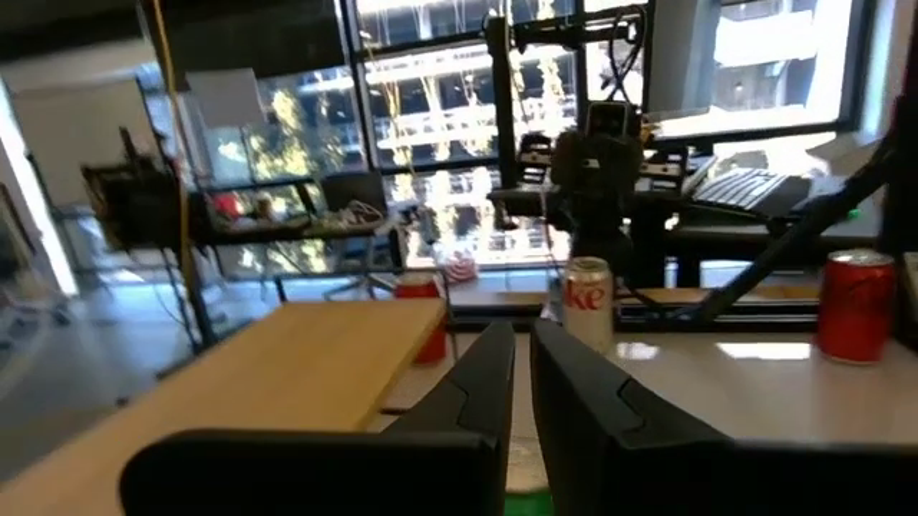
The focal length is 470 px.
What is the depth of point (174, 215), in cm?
222.6
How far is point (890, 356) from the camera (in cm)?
55.0
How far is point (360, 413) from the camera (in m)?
0.314
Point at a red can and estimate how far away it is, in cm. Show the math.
Location: (858, 274)
Edges: (850, 362), (862, 249)
Span in pixels = √((862 − 850)² + (362 − 249)²) = 114 px
Physical span ≈ 13.4 cm
Depth = focal length × physical span / span in pixels = 470 × 13.4 / 114 = 55.2 cm
